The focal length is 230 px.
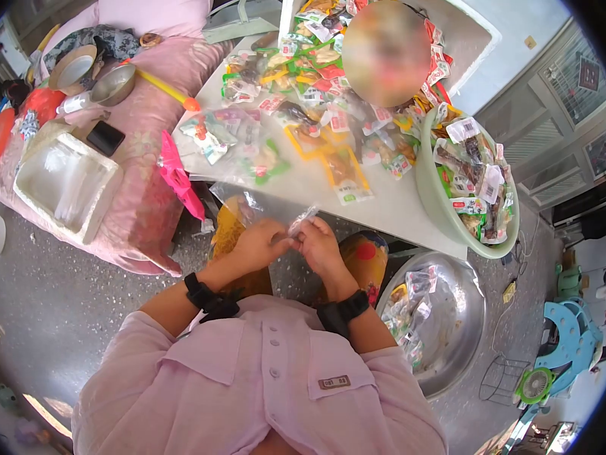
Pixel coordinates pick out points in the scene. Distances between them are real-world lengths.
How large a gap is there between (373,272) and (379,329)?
0.15 m

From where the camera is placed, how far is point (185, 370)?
191 mm

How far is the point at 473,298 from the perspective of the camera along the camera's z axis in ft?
2.81

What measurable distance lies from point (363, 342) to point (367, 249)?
0.21 m

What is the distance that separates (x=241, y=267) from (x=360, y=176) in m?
0.31

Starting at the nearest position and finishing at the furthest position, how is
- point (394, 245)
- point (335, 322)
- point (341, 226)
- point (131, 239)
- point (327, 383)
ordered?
point (327, 383) < point (335, 322) < point (131, 239) < point (394, 245) < point (341, 226)

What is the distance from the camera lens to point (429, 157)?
391 millimetres

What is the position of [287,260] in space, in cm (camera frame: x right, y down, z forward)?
(-6.2, 12.8, 90.4)

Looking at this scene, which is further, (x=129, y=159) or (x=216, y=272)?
(x=129, y=159)

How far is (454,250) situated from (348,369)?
1.458 ft

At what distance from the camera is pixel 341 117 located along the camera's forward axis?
489 millimetres

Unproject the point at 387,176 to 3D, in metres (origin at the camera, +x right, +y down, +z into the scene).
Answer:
(0.193, -0.116, 0.494)

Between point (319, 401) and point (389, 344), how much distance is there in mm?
224

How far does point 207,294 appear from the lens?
327mm

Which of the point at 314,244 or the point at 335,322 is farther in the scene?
the point at 314,244

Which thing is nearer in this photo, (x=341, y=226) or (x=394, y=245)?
(x=394, y=245)

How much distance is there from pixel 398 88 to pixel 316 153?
1.159 ft

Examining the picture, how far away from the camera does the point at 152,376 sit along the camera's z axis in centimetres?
16.5

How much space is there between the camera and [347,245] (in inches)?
20.58

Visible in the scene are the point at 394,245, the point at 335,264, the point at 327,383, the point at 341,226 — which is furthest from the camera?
the point at 341,226

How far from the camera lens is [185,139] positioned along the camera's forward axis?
0.44 metres

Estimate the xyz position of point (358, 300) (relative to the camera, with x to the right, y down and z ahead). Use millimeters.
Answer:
(93, 119, 362)

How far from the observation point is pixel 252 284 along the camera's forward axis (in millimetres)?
449
